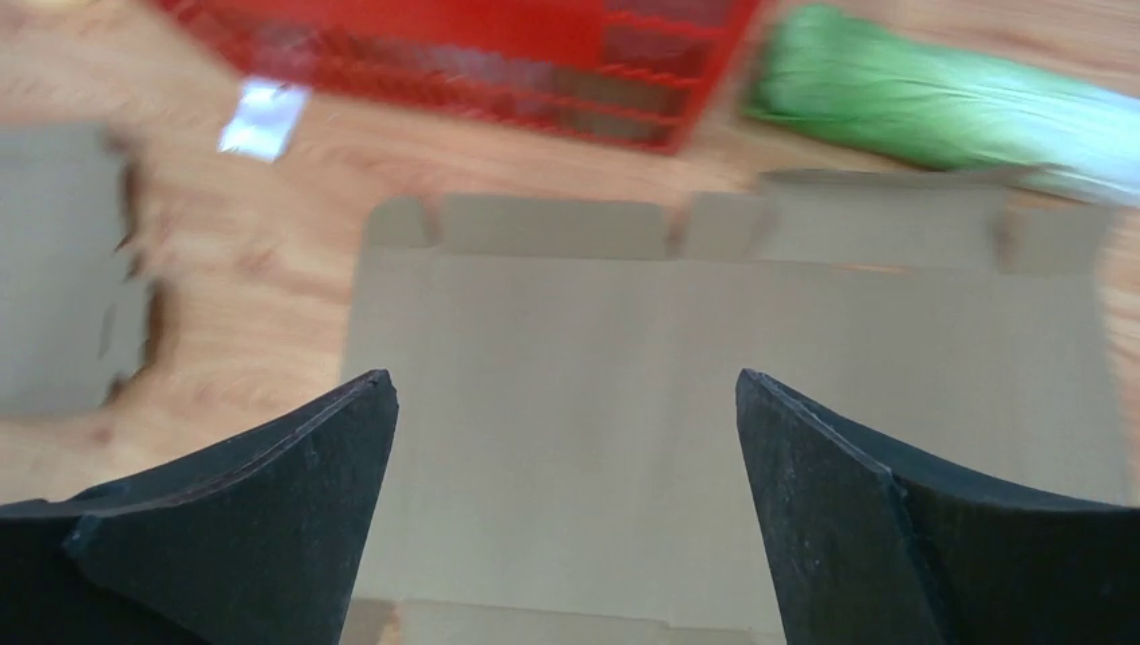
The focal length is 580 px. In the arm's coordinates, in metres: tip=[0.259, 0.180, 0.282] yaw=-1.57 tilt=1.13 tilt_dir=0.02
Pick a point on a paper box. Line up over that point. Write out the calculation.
Paper box: at (563, 335)
Where the gripper would land: (573, 438)
Error right in the picture: about -0.006 m
Error up in the picture: about 0.074 m
Picture right, in the arm's axes = (cos(yaw), sin(yaw)) = (cos(-1.57), sin(-1.57)) = (0.001, -1.000)
Picture up, in the arm's axes = (-sin(yaw), cos(yaw)) = (1.000, 0.001)
Move = error right * picture right + error up * picture up = -0.006 * (0.001, -1.000) + 0.074 * (1.000, 0.001) = (0.074, 0.006) m
New position = tip + move = (0.259, 0.180) + (0.074, 0.006) = (0.333, 0.186) m
Distance to move = sqrt(0.074^2 + 0.006^2) = 0.074 m
Lined up before the move (within 0.02 m)? 0.074 >= 0.02, so no
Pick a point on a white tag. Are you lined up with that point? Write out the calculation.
White tag: at (258, 131)
Where the gripper would land: (573, 438)
Error right in the picture: about -0.259 m
Error up in the picture: about 0.248 m
Picture right, in the arm's axes = (cos(yaw), sin(yaw)) = (cos(-1.57), sin(-1.57)) = (0.001, -1.000)
Picture up, in the arm's axes = (-sin(yaw), cos(yaw)) = (1.000, 0.001)
Move = error right * picture right + error up * picture up = -0.259 * (0.001, -1.000) + 0.248 * (1.000, 0.001) = (0.248, 0.259) m
New position = tip + move = (0.259, 0.180) + (0.248, 0.259) = (0.507, 0.439) m
Distance to move = sqrt(0.248^2 + 0.259^2) = 0.359 m
Lined up (within 0.02 m)? 0.359 >= 0.02, so no
